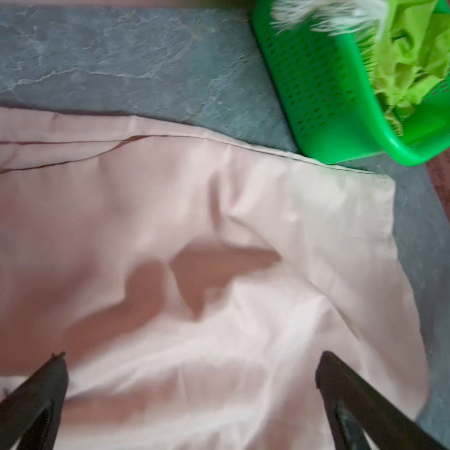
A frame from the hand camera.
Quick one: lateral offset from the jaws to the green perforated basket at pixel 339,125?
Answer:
right 5.7 inches
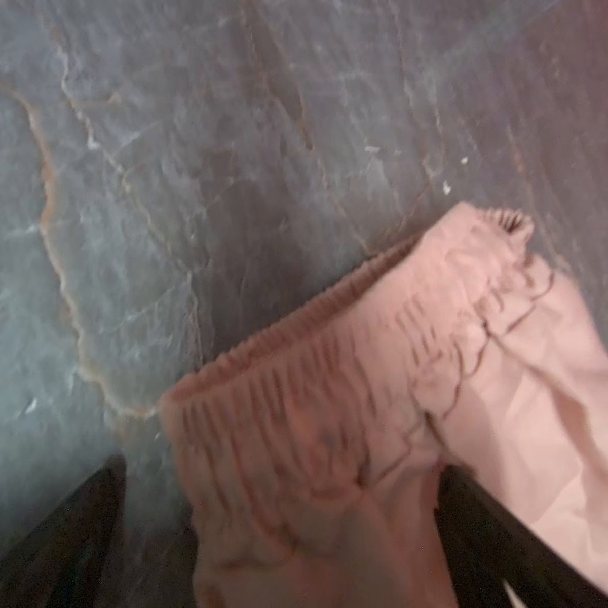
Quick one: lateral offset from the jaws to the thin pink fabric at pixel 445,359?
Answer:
right 2.1 inches
